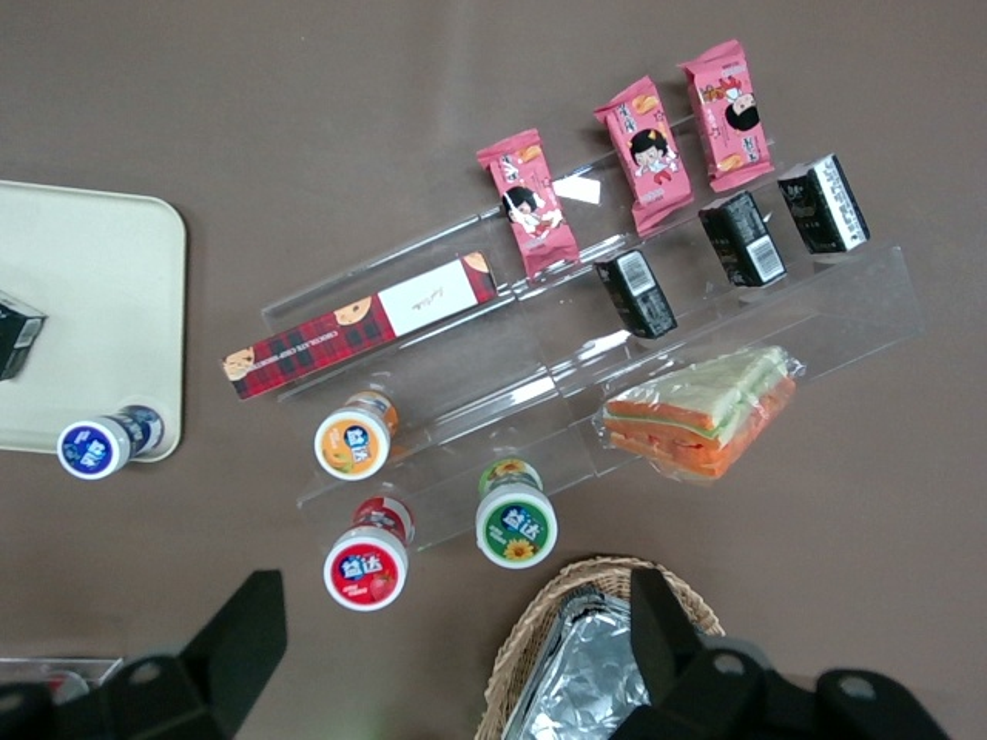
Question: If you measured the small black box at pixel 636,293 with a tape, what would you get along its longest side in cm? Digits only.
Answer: 7.0

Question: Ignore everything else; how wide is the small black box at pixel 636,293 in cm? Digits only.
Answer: 3.9

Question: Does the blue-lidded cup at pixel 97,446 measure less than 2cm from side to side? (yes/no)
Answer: no

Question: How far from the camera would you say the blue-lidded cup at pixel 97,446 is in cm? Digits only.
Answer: 53.1

